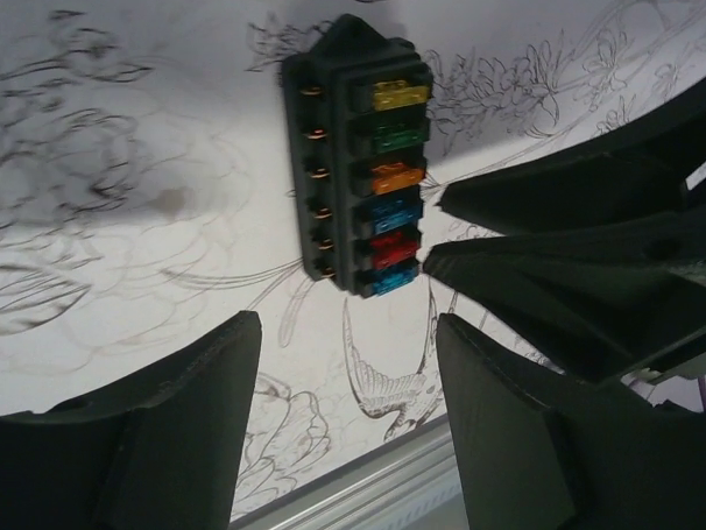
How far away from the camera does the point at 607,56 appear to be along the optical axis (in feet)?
0.809

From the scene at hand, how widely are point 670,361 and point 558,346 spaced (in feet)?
0.120

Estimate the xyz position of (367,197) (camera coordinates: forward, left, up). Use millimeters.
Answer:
(165, -5, 24)

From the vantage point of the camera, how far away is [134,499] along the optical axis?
0.067 metres

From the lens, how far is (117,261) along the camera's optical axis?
0.160 meters

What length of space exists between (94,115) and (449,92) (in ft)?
0.458

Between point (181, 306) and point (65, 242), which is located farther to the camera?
point (181, 306)

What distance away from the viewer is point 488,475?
9.6cm

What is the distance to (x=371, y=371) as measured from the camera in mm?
282

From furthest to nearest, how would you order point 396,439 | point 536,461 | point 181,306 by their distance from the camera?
point 396,439, point 181,306, point 536,461

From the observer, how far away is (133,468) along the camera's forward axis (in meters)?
0.066

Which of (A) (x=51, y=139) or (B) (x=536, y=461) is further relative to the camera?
(A) (x=51, y=139)

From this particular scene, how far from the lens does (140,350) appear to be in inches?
7.24

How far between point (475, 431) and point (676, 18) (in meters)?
0.287

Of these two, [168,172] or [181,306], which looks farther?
[181,306]

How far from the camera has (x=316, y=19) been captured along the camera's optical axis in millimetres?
153

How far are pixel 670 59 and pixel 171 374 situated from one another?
33.7cm

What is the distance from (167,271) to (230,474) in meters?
0.085

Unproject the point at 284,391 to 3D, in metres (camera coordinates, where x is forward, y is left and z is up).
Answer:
(0.248, 0.037, -0.069)

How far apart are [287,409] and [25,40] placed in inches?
8.02

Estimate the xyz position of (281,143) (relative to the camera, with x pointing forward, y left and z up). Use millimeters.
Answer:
(170, 27, 45)

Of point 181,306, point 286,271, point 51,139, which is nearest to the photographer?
point 51,139

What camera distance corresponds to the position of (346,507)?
36.4cm
